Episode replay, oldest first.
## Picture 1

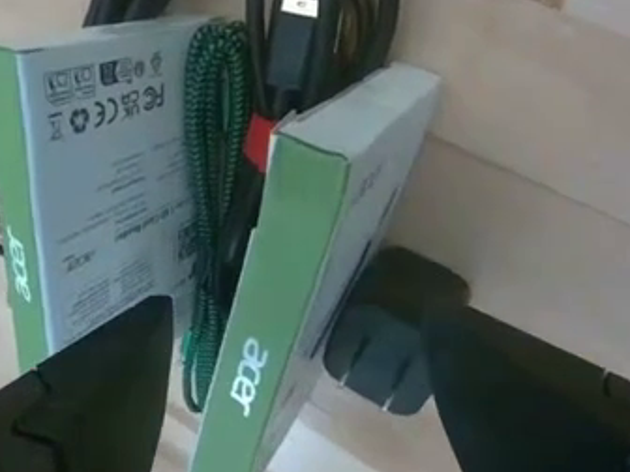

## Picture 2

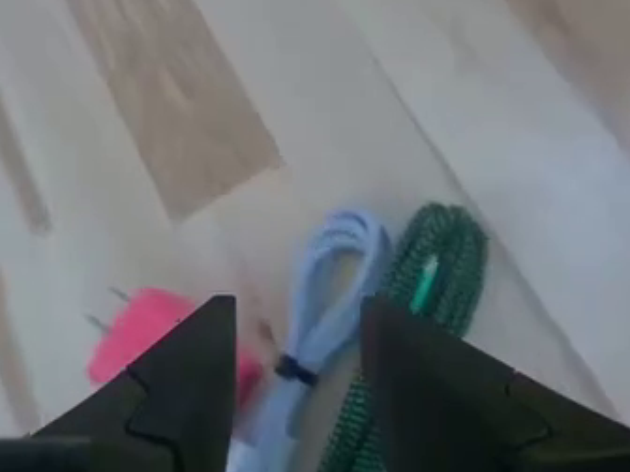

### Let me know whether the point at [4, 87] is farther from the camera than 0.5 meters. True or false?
false

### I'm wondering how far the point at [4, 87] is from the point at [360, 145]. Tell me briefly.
Around 0.153 meters, point to point.

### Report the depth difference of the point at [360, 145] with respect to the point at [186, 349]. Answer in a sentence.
That's about 0.125 meters.

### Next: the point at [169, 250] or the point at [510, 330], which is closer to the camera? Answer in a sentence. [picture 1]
The point at [510, 330] is closer to the camera.

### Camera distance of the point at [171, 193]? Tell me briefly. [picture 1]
About 0.195 meters.

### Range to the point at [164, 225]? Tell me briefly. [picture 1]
Maybe 0.195 meters.

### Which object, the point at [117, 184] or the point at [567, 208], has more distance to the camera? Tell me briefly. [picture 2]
The point at [117, 184], by depth.

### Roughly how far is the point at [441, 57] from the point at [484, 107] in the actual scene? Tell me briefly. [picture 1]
Roughly 0.019 meters.

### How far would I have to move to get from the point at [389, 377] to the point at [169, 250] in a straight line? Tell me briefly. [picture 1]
Around 0.082 meters.

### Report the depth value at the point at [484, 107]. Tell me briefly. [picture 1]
Close to 0.180 meters.

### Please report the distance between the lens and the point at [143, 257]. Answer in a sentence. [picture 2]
It's about 0.213 meters away.

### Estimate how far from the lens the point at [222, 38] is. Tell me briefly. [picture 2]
Maybe 0.223 meters.

